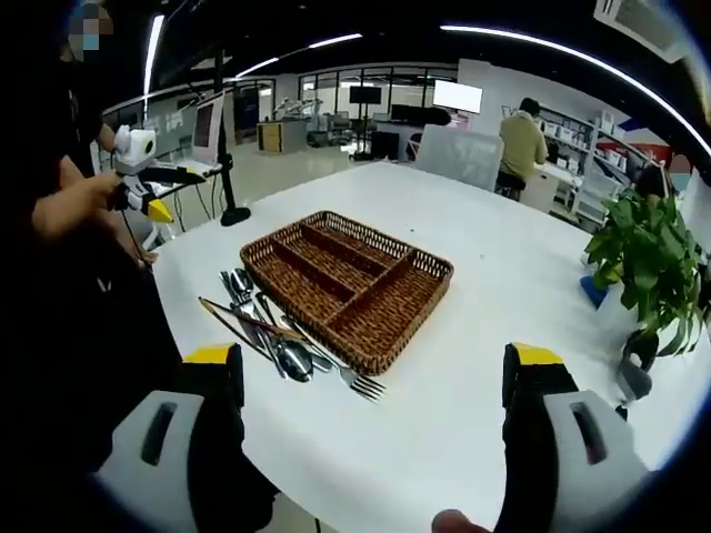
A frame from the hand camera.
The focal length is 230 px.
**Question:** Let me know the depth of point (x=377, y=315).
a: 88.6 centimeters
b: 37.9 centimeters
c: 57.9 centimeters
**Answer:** b

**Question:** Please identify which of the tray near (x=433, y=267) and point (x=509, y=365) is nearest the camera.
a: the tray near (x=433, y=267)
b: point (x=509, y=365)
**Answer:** b

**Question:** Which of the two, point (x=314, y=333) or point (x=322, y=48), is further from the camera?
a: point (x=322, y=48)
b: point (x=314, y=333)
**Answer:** a

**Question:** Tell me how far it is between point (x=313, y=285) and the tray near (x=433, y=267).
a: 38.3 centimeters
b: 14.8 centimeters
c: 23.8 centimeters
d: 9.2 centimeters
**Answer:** c

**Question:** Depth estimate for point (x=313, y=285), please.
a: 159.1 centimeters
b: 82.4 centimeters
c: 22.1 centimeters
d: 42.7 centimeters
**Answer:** d

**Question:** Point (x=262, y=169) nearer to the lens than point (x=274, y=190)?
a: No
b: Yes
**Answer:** a

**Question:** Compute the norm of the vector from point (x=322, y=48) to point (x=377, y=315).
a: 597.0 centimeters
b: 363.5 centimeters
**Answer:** a

